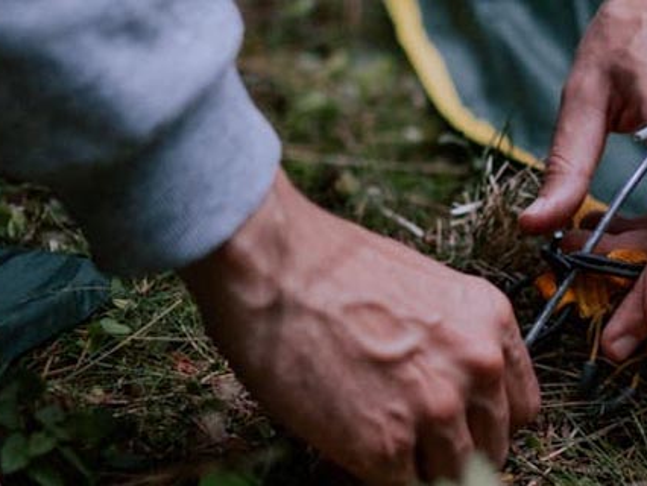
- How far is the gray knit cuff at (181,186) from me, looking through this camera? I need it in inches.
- 30.4 inches
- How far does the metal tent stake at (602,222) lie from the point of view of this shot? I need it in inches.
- 39.6 inches
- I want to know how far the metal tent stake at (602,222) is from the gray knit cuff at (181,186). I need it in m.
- 0.282 meters
